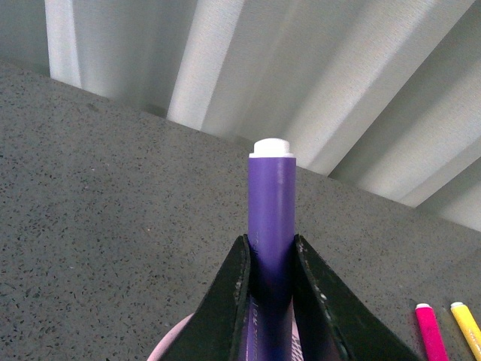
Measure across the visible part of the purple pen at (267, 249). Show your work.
True size: about 1.2 cm
Edge pixels: (251, 249), (290, 249)
Size in pixels = 290 - 251 = 39 px
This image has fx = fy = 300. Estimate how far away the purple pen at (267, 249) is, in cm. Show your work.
Distance from the camera = focal length * true size / size in pixels = 300 * 1.2 / 39 = 9.2 cm
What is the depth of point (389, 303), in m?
0.305
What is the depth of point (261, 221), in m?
0.089
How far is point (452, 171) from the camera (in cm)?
39.7
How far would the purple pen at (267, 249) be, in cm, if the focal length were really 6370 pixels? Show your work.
Distance from the camera = focal length * true size / size in pixels = 6370 * 1.2 / 39 = 196.0 cm
